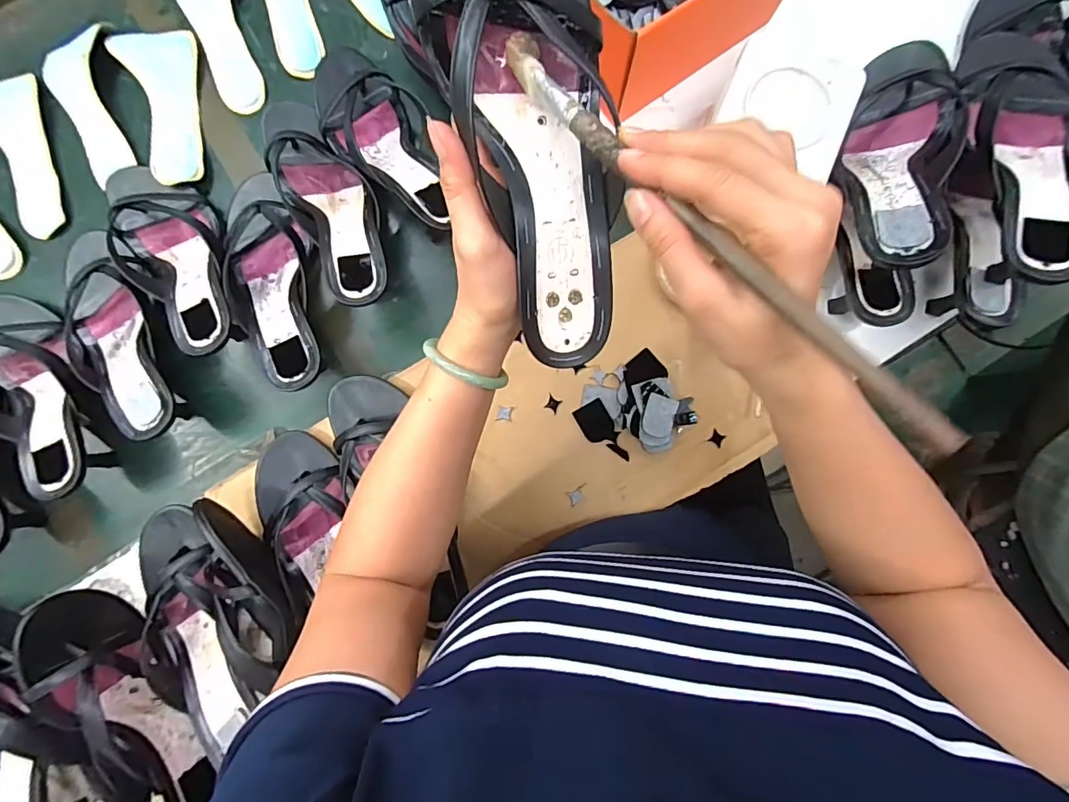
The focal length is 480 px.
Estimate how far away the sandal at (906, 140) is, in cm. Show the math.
Edge pixels: (921, 40), (887, 267)
True size ≈ 18.8 cm
Size in the image = √((921 - 887)² + (267 - 40)²) = 230 px
Depth = focal length · true size / size in the image = 480 · 18.8 / 230 = 39.2 cm
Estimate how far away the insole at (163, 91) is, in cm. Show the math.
Edge pixels: (155, 32), (164, 184)
True size ≈ 16.1 cm
Size in the image = √((164 - 155)² + (184 - 32)²) = 152 px
Depth = focal length · true size / size in the image = 480 · 16.1 / 152 = 50.8 cm
